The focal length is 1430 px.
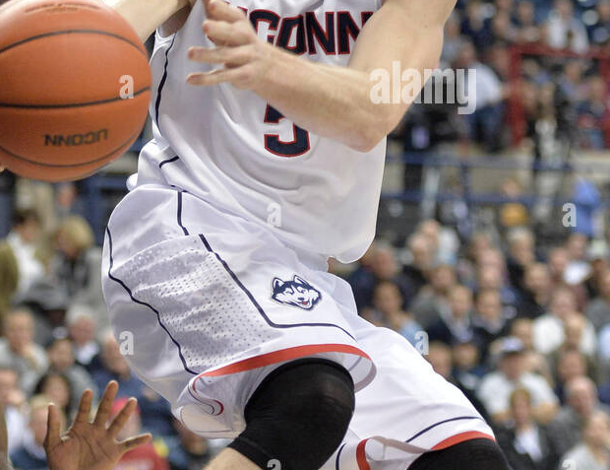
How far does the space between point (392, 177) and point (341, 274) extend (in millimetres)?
2029

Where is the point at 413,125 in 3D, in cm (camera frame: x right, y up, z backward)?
(87, 88, -1146)

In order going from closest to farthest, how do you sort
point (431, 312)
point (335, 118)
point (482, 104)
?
point (335, 118) < point (431, 312) < point (482, 104)

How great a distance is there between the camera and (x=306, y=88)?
280 centimetres

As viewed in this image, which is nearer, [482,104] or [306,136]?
[306,136]

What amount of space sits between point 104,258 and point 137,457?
449 centimetres

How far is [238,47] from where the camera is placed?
8.98 ft

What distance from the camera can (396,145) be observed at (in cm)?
1166

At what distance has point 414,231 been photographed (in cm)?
1085

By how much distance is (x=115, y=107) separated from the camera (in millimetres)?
2949

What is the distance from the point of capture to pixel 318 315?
117 inches

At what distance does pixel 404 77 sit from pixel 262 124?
0.38m

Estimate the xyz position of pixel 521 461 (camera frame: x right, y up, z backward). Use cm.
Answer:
(113, -118, -747)

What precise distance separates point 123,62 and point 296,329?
65cm

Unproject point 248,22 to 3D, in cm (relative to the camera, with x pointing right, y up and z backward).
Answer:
(-12, 44, -298)

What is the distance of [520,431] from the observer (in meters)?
8.13

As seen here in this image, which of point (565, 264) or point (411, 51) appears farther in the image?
point (565, 264)

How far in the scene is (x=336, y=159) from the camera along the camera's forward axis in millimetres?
3167

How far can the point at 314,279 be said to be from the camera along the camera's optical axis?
3170 mm

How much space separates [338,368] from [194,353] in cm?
30

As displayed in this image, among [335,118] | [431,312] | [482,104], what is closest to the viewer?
[335,118]

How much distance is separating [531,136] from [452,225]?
1.63m

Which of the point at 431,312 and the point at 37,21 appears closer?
the point at 37,21
